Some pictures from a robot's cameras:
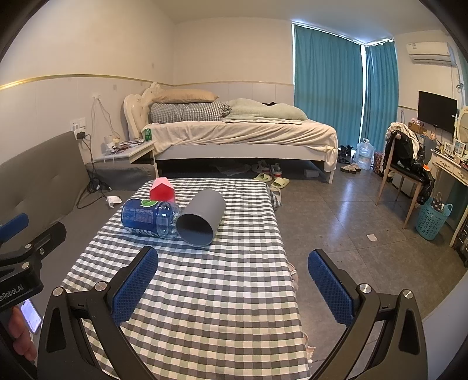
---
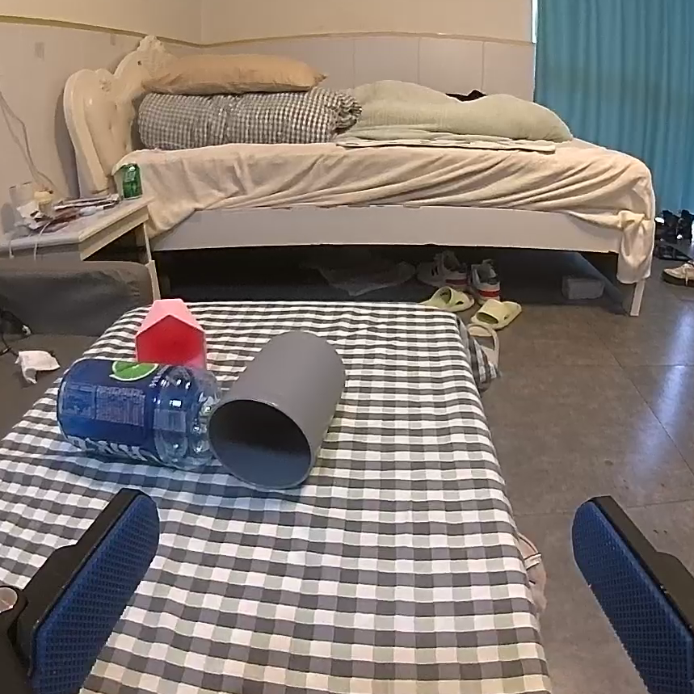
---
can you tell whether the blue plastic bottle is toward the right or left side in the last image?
Left

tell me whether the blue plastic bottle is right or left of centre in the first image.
Left

